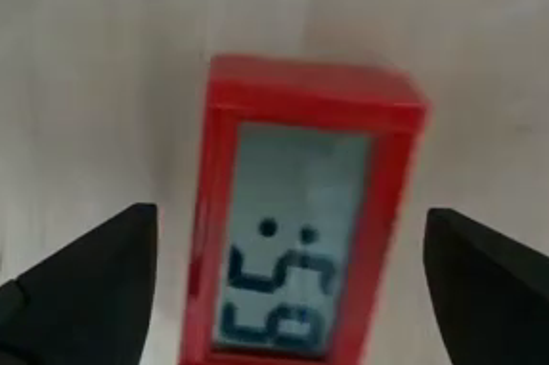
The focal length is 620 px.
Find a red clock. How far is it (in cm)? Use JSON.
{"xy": [312, 125], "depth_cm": 9.9}
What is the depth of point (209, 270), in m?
0.109
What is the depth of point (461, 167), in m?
0.116
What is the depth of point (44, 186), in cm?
11.8
